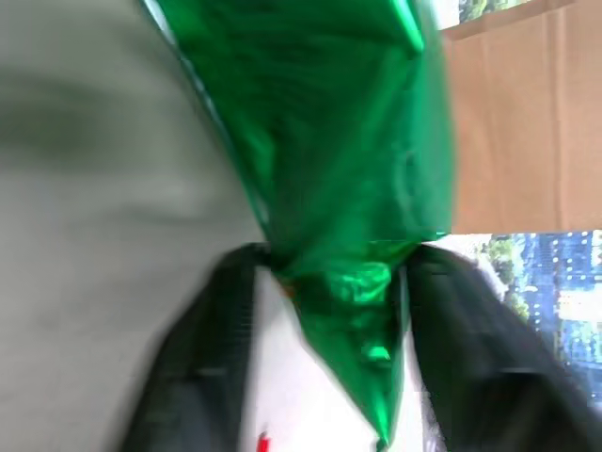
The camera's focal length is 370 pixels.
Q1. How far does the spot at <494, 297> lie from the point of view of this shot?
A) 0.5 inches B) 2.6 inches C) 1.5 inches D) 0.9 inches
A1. B) 2.6 inches

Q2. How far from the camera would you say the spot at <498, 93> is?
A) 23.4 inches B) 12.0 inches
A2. B) 12.0 inches

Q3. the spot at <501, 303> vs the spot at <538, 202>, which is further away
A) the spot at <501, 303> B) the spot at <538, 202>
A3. B) the spot at <538, 202>

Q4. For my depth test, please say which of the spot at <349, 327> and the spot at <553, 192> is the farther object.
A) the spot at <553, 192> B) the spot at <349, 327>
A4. A) the spot at <553, 192>

